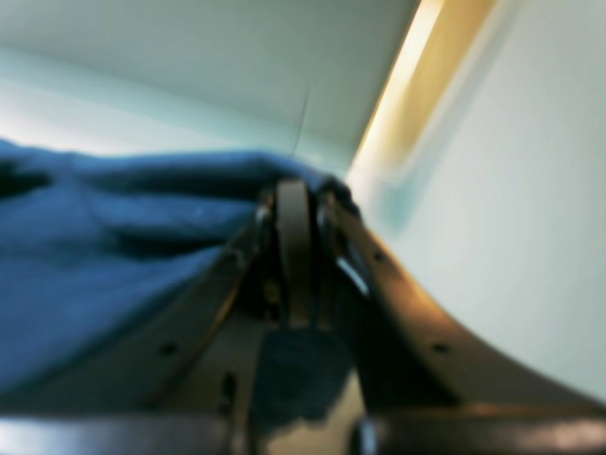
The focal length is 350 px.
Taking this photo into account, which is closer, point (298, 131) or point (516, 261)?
point (516, 261)

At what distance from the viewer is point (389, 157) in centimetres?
55.1

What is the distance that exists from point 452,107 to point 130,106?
0.452 m

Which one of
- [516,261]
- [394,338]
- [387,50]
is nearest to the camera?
[394,338]

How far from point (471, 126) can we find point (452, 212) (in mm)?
90

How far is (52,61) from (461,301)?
0.632m

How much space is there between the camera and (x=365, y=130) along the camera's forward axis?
0.494m

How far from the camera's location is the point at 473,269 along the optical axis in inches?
10.78

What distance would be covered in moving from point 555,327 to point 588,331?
0.062ft

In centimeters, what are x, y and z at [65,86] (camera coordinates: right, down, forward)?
(-35.4, -21.0, 51.8)

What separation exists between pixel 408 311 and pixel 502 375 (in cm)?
1.8

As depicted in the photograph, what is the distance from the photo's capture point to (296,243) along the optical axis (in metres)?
0.098

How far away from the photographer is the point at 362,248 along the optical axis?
0.272ft

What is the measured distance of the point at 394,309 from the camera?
64 mm

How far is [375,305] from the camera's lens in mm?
69

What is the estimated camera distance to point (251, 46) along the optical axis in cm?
43.9

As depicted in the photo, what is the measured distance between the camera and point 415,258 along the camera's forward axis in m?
0.406

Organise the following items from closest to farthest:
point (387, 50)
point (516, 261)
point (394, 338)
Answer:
1. point (394, 338)
2. point (516, 261)
3. point (387, 50)

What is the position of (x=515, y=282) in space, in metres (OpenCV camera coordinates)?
(0.137, 0.036, 0.221)

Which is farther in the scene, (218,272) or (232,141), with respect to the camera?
(232,141)

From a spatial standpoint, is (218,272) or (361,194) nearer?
(218,272)

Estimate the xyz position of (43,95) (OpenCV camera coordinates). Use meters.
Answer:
(-0.374, -0.190, 0.499)

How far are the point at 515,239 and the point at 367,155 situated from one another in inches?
13.15
